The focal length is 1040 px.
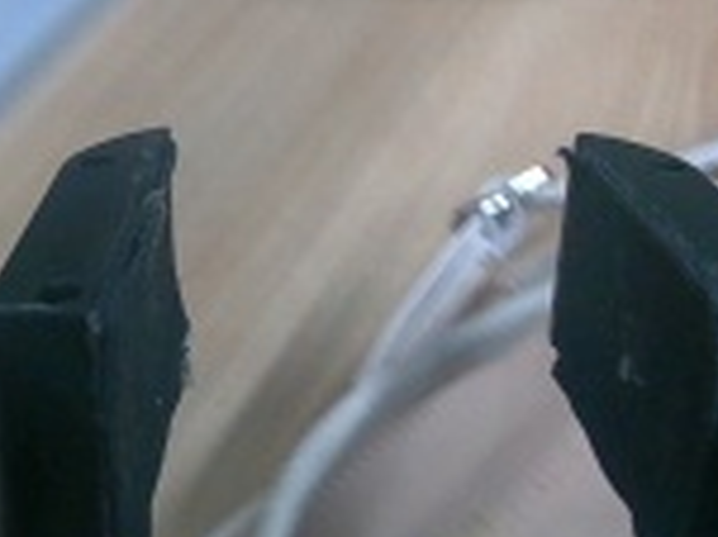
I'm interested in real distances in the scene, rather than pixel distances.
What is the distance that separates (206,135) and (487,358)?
78mm

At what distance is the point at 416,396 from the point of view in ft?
0.656

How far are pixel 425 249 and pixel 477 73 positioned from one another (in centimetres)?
4.9

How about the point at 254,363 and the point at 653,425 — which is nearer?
the point at 653,425

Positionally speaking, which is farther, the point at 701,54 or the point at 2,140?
the point at 701,54

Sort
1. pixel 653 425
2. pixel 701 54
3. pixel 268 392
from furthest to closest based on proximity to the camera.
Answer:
pixel 701 54 > pixel 268 392 > pixel 653 425

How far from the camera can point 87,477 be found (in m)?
0.079

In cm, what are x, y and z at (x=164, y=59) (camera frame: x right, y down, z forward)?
(-4.5, -4.9, 23.4)

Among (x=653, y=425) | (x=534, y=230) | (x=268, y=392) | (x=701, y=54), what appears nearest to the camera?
(x=653, y=425)

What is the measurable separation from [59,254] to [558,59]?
0.628 feet

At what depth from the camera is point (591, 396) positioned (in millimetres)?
99

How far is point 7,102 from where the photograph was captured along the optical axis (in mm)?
223

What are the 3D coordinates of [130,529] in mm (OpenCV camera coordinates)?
(-19, 21, 84)

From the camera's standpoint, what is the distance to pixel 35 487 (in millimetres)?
79

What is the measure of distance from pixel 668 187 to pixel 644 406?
0.019 meters

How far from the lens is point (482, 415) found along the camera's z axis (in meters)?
0.203

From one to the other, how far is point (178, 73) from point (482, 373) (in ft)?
0.316

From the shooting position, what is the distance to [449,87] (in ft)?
0.798

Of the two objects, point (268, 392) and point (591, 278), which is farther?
point (268, 392)

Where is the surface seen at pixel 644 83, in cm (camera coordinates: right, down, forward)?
(6.8, -4.5, 25.2)

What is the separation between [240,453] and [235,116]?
76 mm

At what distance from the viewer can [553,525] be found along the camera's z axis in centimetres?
19.8

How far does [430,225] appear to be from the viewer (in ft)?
0.746
